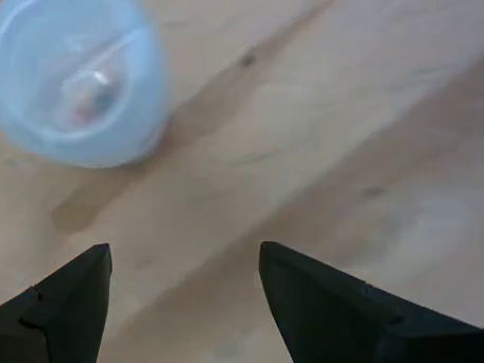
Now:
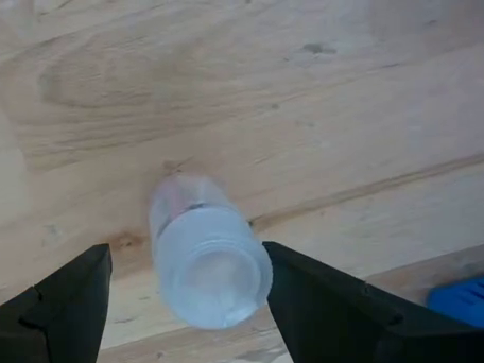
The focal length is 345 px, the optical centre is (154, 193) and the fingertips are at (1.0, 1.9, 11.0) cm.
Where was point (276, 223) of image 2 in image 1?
[285, 45]
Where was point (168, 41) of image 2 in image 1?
out of view
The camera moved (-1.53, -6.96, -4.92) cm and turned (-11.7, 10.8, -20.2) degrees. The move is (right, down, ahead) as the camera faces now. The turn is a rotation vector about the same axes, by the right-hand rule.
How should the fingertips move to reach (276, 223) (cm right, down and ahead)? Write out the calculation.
In image 1: (285, 45)
Lens distortion: small
Corrected for the turn = (285, 45) rotated by (11.7, -10.8, 20.2) degrees = (281, 15)
Shift in y = 15 - 223 = -208 px
Pixels from centre = 15 - 193 = -178 px
Depth = (focal length × move down - pixels from centre × move ahead) / shift = (345 × (-6.96) - (-178) × (-4.92)) / (-208) = (-2401.2 - 875.76) / (-208) = -3276.96 / (-208) = 15.8 cm
Right of the camera = (x - centre x) × depth / focal length = (276 - 154) × 15.8 / 345 = 5.6 cm
Down from the camera = (y - centre y) × depth / focal length = (223 - 193) × 15.8 / 345 = 1.4 cm
Offset = (right, down, depth) - fingertips = (5.6, 1.4, 15.8) - (1.0, 1.9, 11.0) = (4.6, -0.5, 4.8) cm
Would closing now pinch that exact spot? no
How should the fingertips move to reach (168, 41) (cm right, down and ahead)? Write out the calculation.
In image 1: out of view, so can't triangulate
Depth by eye ≈ 13.1 cm
Right of the camera = (x - centre x) × depth / focal length = (168 - 154) × 13.1 / 345 = 0.5 cm
Down from the camera = (y - centre y) × depth / focal length = (41 - 193) × 13.1 / 345 = -5.8 cm
Offset = (right, down, depth) - fingertips = (0.5, -5.8, 13.1) - (1.0, 1.9, 11.0) = (-0.5, -7.7, 2.1) cm
Would closing now pinch that exact spot? no
